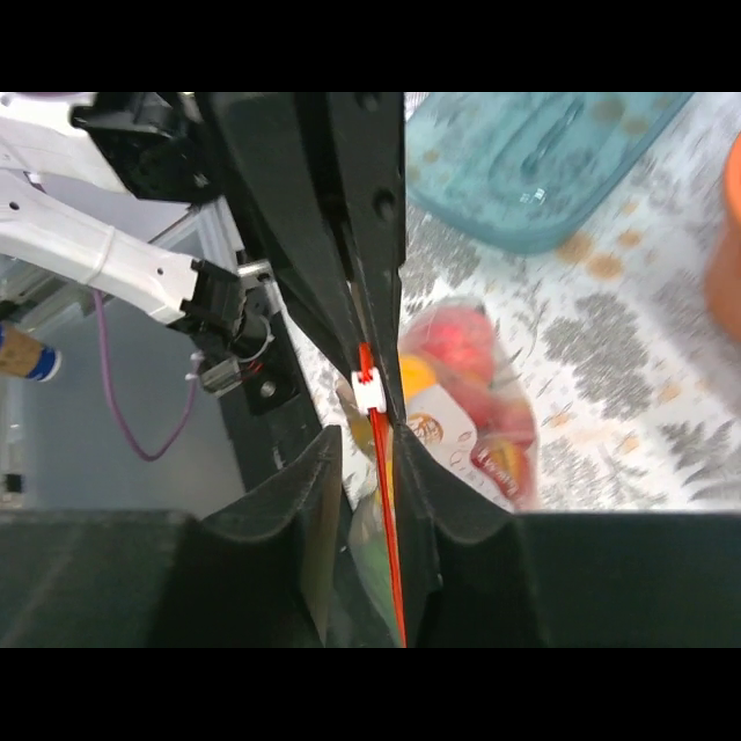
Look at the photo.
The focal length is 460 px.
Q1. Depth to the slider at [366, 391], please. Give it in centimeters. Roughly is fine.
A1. It's about 16 centimetres away.

